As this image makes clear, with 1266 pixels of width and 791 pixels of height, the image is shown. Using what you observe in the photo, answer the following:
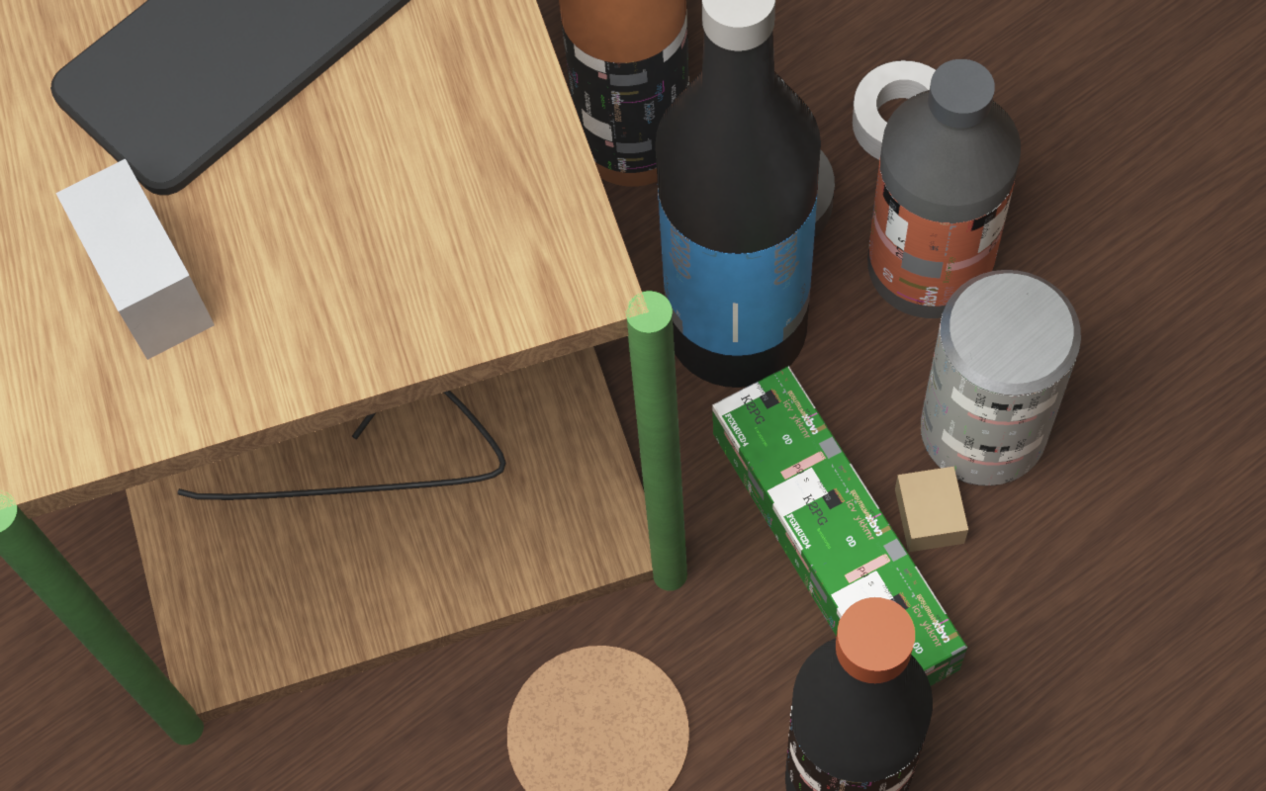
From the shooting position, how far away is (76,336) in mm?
799

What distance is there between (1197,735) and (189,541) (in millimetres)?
515

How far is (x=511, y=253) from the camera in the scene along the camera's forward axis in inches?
31.73

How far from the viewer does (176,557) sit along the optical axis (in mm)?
1066

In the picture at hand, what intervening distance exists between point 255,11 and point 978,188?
361mm

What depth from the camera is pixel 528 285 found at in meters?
0.800

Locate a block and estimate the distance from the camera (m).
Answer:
(931, 509), 1.053 m

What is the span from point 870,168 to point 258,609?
16.25 inches

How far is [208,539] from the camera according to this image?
42.08 inches

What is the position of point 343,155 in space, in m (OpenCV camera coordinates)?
(-0.115, -0.095, 0.828)

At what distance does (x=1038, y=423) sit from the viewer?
3.318 feet

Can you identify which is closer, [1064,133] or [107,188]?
[107,188]

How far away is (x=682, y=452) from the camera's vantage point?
3.587ft

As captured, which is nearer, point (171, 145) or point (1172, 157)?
point (171, 145)

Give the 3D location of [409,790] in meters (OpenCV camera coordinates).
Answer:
(-0.110, 0.195, 1.025)

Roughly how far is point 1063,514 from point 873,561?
4.54 inches

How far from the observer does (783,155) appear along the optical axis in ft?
3.034

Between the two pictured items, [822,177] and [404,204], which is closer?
[404,204]
